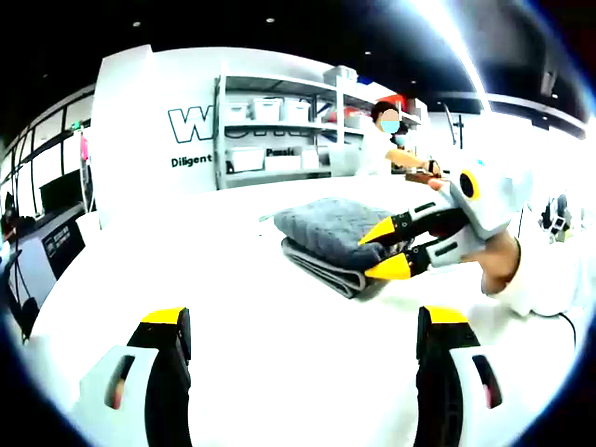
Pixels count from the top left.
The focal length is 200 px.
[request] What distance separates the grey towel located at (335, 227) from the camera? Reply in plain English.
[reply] It's about 235 millimetres away.
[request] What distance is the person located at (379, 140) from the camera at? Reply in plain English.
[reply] 1358 millimetres or so.
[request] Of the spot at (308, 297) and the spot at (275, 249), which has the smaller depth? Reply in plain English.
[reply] That's the spot at (308, 297).
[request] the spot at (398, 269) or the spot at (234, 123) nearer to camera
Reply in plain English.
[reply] The spot at (398, 269) is closest.
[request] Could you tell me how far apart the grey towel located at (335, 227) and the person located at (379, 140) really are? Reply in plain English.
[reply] Estimated: 1419 millimetres.
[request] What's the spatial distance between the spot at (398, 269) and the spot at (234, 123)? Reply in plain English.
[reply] It comes to 2005 millimetres.
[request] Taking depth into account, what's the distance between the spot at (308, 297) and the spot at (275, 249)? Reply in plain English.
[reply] It's about 125 millimetres.
